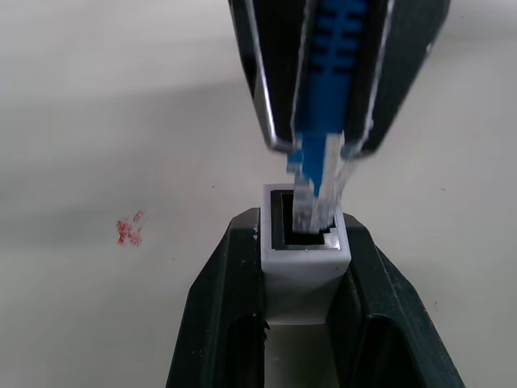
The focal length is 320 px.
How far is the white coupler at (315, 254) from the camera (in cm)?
6.4
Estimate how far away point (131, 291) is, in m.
0.10
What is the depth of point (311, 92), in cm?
5.2
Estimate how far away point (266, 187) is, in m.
0.08
